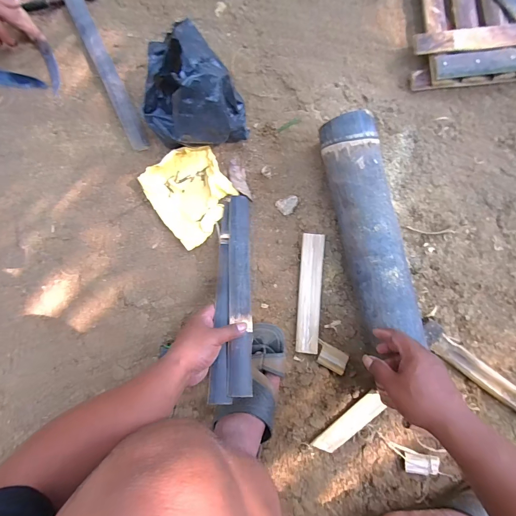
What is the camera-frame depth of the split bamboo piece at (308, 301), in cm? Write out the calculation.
Edges: (313, 233), (305, 354)
Physical span parallel to the image plane ≈ 21.8 cm
Span in pixels = sqrt((313 - 305)^2 + (354 - 233)^2) = 121 px
Focal length ≈ 310 px
Depth = focal length * physical span / span in pixels = 310 * 21.8 / 121 = 55.9 cm
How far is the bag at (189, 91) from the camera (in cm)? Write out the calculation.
Edges: (188, 18), (188, 145)
Physical span parallel to the image plane ≈ 22.0 cm
Span in pixels = 145 - 18 = 127 px
Depth = focal length * physical span / span in pixels = 310 * 22.0 / 127 = 53.7 cm
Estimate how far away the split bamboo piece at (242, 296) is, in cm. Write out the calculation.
Edges: (241, 194), (239, 398)
Physical span parallel to the image plane ≈ 34.8 cm
Span in pixels = sqrt((241 - 239)^2 + (398 - 194)^2) = 204 px
Depth = focal length * physical span / span in pixels = 310 * 34.8 / 204 = 52.9 cm
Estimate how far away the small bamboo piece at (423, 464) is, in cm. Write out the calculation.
Edges: (403, 458), (439, 463)
Physical span parallel to the image plane ≈ 6.3 cm
Span in pixels = sqrt((439 - 403)^2 + (463 - 458)^2) = 36 px
Depth = focal length * physical span / span in pixels = 310 * 6.3 / 36 = 54.2 cm
